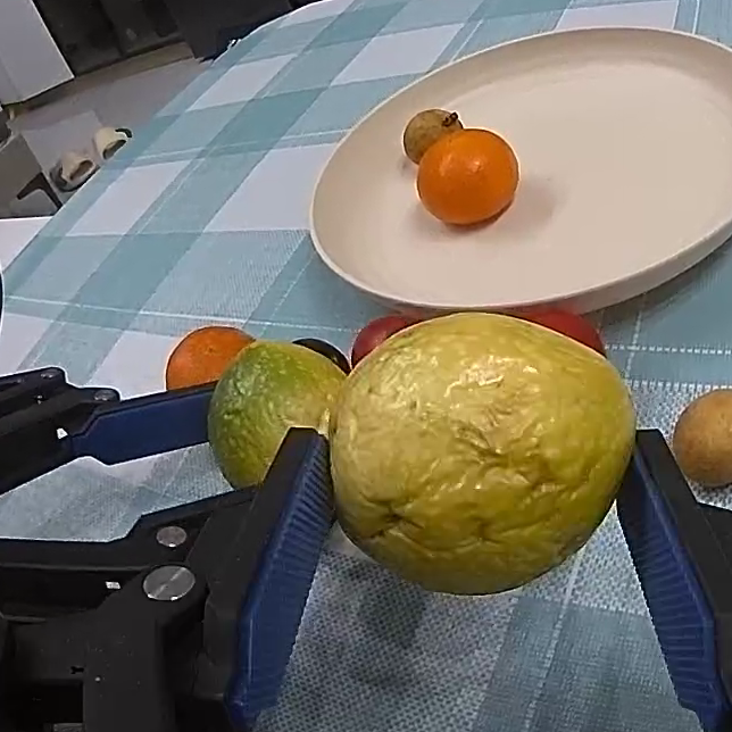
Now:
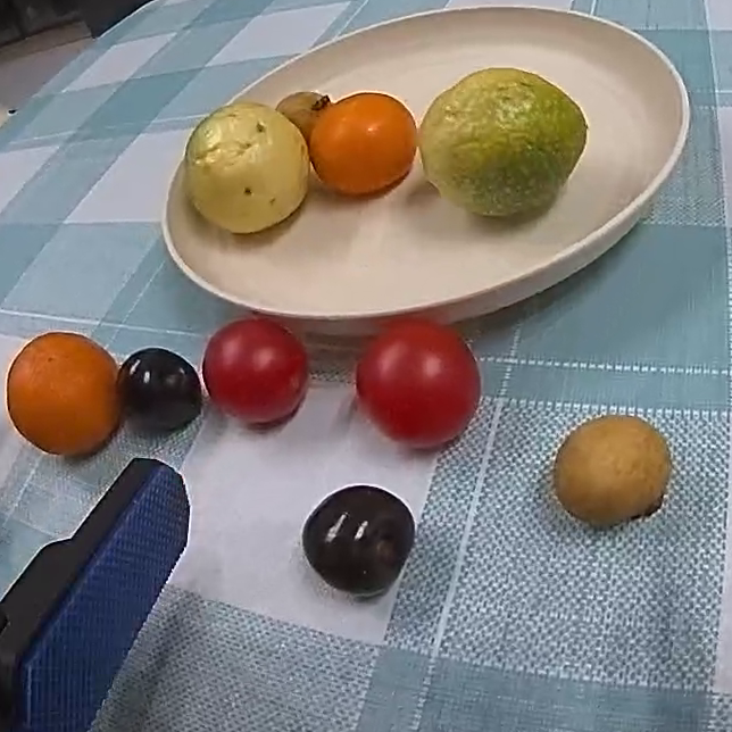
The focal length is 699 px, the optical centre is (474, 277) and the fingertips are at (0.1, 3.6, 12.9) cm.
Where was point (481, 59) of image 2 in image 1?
[595, 78]
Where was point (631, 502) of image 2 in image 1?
out of view
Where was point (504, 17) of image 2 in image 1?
[612, 37]
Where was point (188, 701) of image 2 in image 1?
[339, 652]
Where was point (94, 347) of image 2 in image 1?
[251, 339]
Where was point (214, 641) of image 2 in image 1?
[363, 598]
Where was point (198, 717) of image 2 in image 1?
[347, 665]
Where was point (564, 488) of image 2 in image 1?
[682, 452]
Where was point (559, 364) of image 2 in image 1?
[676, 350]
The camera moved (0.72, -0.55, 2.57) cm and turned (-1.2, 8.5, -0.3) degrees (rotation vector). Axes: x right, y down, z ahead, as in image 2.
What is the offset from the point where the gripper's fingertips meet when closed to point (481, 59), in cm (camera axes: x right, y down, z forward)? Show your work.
In image 1: (595, 78)
Lens distortion: too large to triangulate
Depth ≈ 31.5 cm
Right of the camera ≈ 0.3 cm
Down from the camera ≈ -10.2 cm
From the fingertips = (right, down, depth) − fingertips = (0.3, -10.2, 31.5) − (0.1, 3.6, 12.9) = (0.2, -13.8, 18.6) cm
Would closing now pinch that exact spot? no
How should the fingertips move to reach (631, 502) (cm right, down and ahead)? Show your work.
In image 1: out of view, so can't triangulate
Depth ≈ 14.1 cm
Right of the camera ≈ 3.4 cm
Down from the camera ≈ 4.8 cm
From the fingertips = (right, down, depth) − fingertips = (3.4, 4.8, 14.1) − (0.1, 3.6, 12.9) = (3.3, 1.2, 1.2) cm
Would closing now pinch that exact spot? maybe
